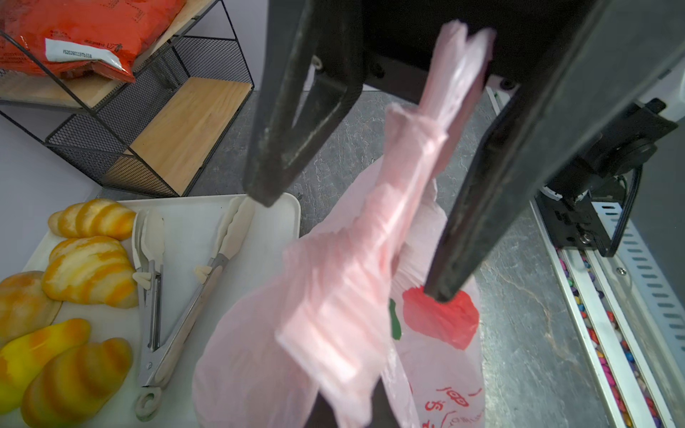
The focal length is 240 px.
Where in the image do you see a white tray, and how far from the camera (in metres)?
(267, 237), 0.349 metres

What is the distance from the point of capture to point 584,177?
1.043 feet

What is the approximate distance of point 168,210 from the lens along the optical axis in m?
0.378

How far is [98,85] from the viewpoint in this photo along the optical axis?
0.269 meters

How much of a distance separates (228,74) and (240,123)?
5.28 inches

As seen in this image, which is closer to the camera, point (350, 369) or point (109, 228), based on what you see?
point (350, 369)

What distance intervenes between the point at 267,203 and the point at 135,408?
302 millimetres

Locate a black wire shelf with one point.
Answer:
[186, 122]

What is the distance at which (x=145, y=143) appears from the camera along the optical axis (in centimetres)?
44.4

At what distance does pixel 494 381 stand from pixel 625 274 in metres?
0.227

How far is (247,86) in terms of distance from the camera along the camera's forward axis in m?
0.527

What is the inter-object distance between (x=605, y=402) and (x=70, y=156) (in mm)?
727

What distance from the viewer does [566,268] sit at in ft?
1.055

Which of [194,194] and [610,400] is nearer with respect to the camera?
[610,400]

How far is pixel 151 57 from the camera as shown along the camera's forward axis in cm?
30.2

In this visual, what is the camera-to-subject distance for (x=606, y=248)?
310mm

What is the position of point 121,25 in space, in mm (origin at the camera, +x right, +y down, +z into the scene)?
(-252, -193, 268)

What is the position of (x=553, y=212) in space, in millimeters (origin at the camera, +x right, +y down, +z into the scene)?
(301, 2, 351)

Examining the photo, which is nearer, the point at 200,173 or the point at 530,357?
the point at 530,357
